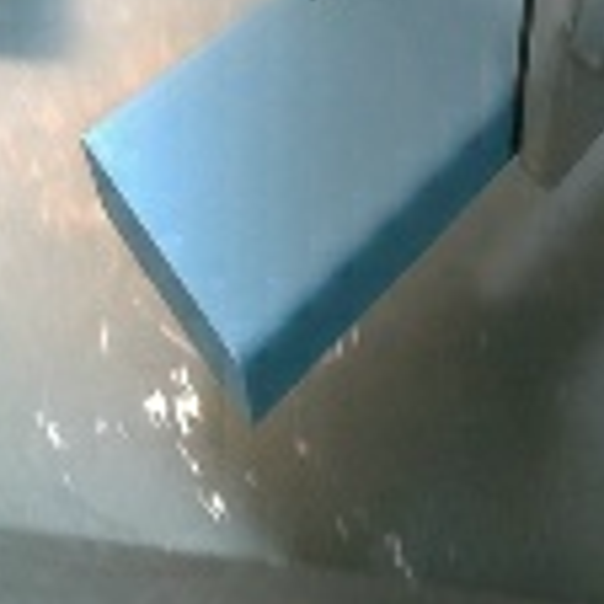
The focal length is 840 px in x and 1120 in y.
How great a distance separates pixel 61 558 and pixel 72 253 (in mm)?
60

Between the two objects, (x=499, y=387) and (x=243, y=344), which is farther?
(x=499, y=387)

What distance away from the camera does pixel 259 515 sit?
0.530 feet

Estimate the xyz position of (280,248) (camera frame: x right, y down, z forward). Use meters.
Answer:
(-0.003, -0.006, 0.119)

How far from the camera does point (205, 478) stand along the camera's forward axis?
0.17 meters

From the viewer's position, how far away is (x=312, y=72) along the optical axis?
132 mm

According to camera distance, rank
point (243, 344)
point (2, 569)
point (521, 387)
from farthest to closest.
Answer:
point (521, 387), point (2, 569), point (243, 344)

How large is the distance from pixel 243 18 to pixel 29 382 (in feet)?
0.25

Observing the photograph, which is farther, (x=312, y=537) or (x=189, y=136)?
(x=312, y=537)

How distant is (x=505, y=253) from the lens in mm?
179

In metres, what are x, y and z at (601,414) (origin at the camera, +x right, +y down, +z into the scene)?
(0.059, 0.017, 0.161)

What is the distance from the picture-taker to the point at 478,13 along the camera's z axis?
136 mm

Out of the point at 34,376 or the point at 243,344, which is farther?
the point at 34,376

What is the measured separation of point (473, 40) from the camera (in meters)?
0.13

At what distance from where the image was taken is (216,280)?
0.12 m

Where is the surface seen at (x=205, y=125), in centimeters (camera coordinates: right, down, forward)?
(-1.4, -2.0, 12.7)

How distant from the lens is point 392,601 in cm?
13.8

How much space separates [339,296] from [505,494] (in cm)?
5.6

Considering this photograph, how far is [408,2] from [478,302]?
5.7 cm

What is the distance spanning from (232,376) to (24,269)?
0.285ft

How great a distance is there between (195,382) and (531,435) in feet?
0.22

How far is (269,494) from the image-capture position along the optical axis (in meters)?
0.16

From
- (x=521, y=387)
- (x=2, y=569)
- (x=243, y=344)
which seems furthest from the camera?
(x=521, y=387)
